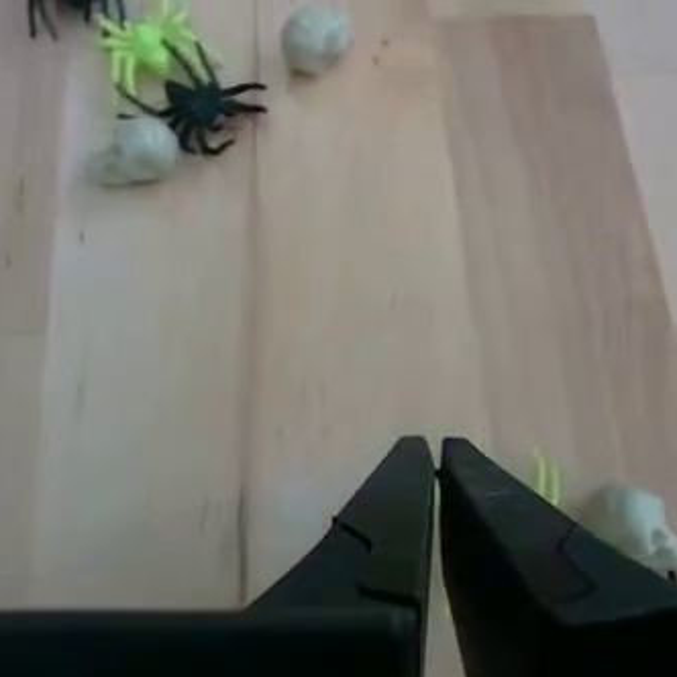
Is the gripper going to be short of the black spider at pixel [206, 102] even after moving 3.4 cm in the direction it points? Yes.
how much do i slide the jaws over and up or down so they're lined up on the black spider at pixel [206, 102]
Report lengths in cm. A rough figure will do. left: 5, up: 6
